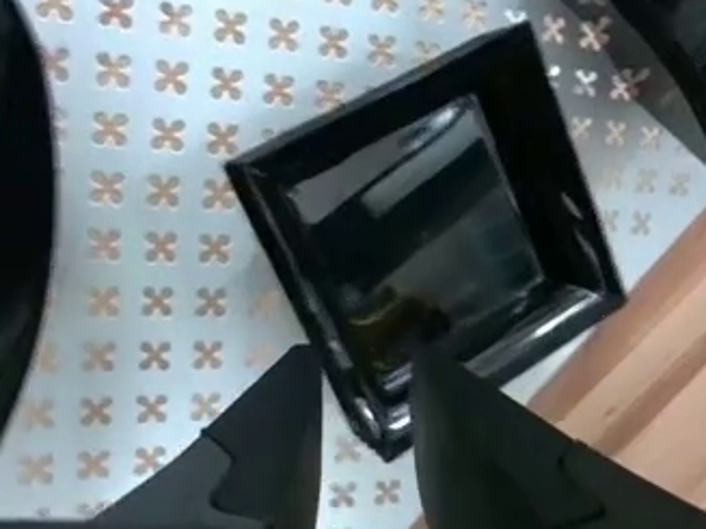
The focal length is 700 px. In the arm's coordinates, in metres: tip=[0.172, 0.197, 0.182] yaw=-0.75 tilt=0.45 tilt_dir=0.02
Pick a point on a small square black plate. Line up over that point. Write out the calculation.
Small square black plate: at (419, 204)
Spot straight below the gripper: (289, 339)
Error right in the image ≈ 0.018 m
Error up in the image ≈ 0.029 m
Image right, in the arm's axes = (cos(yaw), sin(yaw)) = (cos(-0.75), sin(-0.75)) = (0.732, -0.682)
Image up, in the arm's axes = (-sin(yaw), cos(yaw)) = (0.682, 0.732)
Move = error right * image right + error up * image up = 0.018 * (0.732, -0.682) + 0.029 * (0.682, 0.732) = (0.033, 0.009) m
New position = tip + move = (0.172, 0.197) + (0.033, 0.009) = (0.205, 0.206) m
Distance to move = sqrt(0.033^2 + 0.009^2) = 0.034 m
Lined up to begin with (within 0.02 m)? 0.034 >= 0.02, so no
